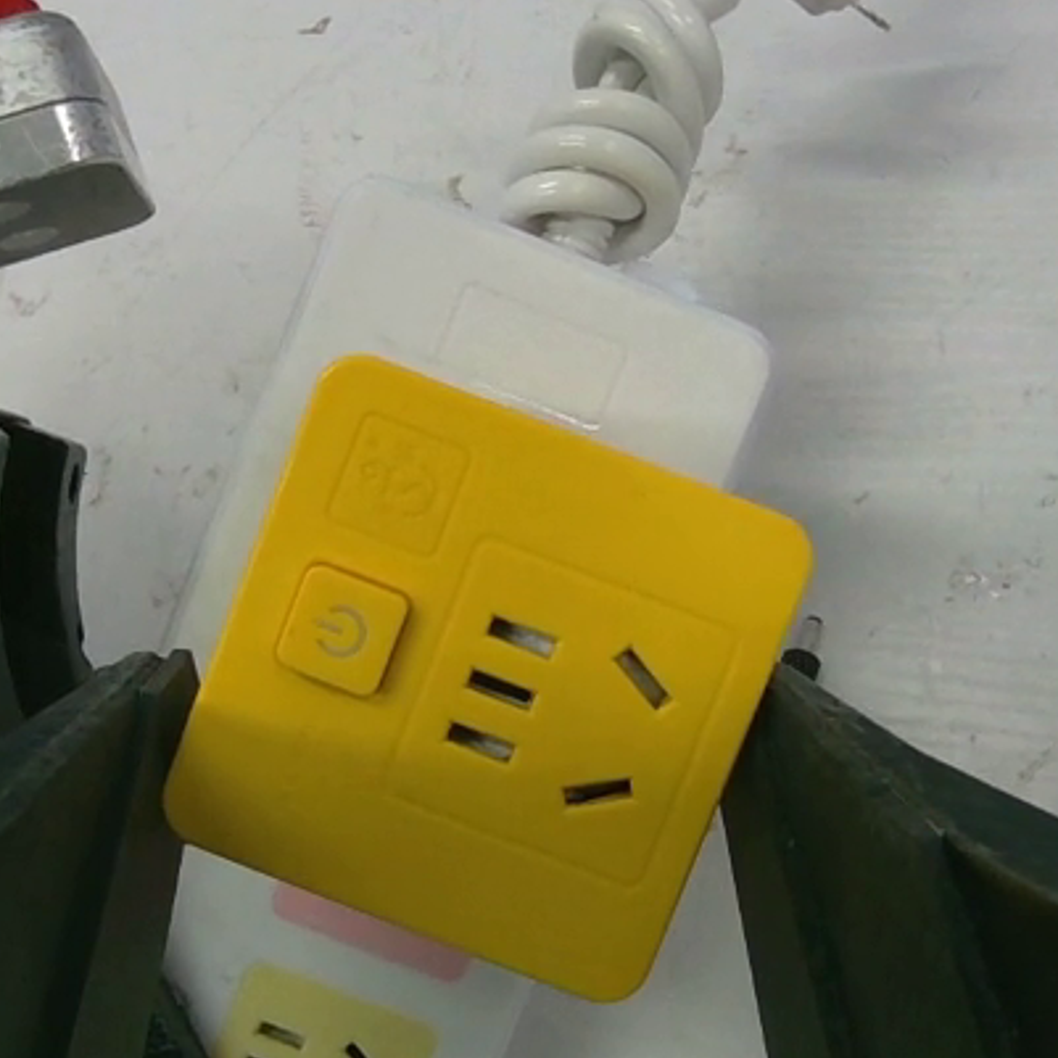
**Question:** Estimate how far from the lens the yellow plug @ (513, 613) is.
**Answer:** Roughly 12.3 centimetres.

**Question:** Width of the yellow plug @ (513, 613) please.
**Answer:** Roughly 5.6 centimetres.

